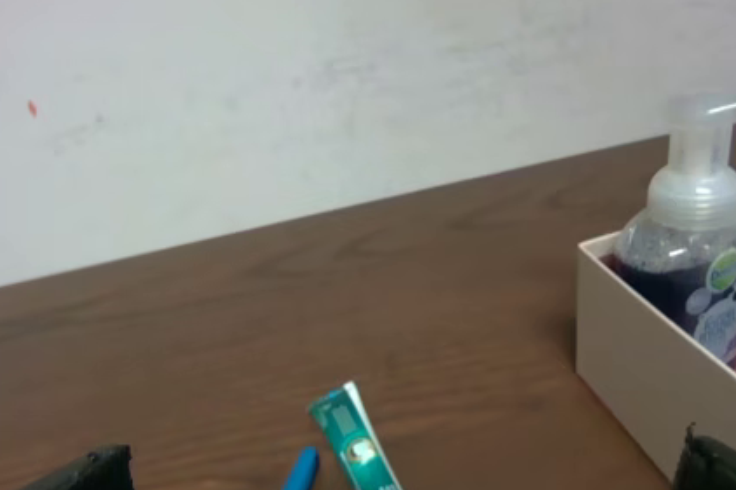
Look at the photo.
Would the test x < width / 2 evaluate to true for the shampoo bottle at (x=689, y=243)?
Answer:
no
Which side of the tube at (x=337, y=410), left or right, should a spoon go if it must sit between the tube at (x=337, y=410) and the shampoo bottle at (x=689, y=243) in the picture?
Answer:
right
